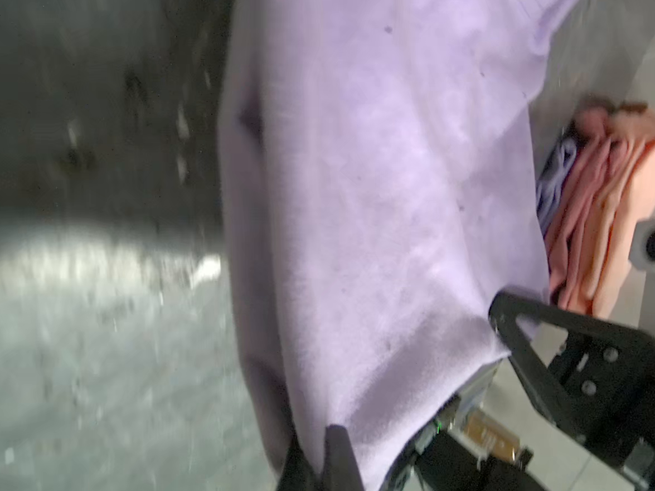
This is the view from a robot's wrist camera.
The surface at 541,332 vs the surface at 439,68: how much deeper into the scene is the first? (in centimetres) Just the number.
7.7

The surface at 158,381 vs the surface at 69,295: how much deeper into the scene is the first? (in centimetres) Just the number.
3.6

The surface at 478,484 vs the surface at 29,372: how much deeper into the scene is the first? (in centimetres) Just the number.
30.3

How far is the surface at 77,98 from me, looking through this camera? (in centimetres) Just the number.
9.1

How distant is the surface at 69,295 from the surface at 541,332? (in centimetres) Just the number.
24.0

